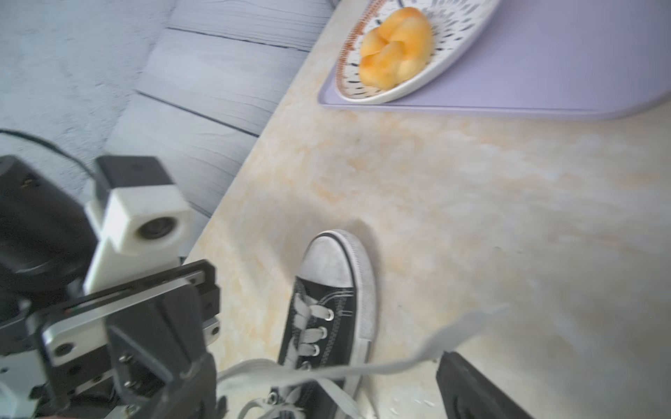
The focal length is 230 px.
Question: Which horizontal direction in the frame leads the lilac tray at column 562, row 58 to the scuffed grey-white toe cap at column 325, row 266?
A: left B: right
Answer: A: left

Question: down or up in the image to bring the gripper closer to the lilac tray at column 562, row 58?
A: down B: up
Answer: B: up

Question: In the image, going from the scuffed grey-white toe cap at column 325, row 266 to the lilac tray at column 562, row 58, is the direction up or down?
A: down B: up
Answer: B: up

Question: Would a 200 mm advance along the gripper axis move the fingertips beyond the level of the scuffed grey-white toe cap at column 325, row 266?
A: No B: Yes
Answer: B: Yes

Question: moving the gripper 70 mm forward: do the fingertips end up short of the lilac tray at column 562, row 58?
A: Yes B: No
Answer: A: Yes

